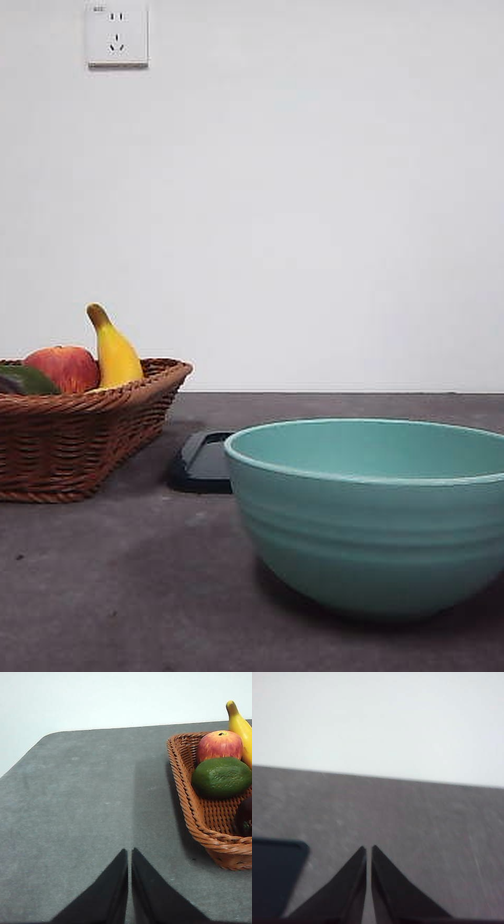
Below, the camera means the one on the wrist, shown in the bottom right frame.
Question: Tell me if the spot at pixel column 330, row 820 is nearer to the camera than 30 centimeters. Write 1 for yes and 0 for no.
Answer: 0

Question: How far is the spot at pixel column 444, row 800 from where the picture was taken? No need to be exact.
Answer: 65 centimeters

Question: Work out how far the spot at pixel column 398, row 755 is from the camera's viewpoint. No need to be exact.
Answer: 71 centimeters

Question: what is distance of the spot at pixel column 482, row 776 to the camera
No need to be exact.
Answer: 74 centimeters

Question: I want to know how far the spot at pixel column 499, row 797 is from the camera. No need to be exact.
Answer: 71 centimeters

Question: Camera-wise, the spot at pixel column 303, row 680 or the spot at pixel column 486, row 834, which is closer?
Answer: the spot at pixel column 486, row 834

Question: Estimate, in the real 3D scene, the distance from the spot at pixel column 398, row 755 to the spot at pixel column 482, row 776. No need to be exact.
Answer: 27 centimeters

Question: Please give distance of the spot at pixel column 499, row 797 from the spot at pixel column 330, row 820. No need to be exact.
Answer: 50 centimeters

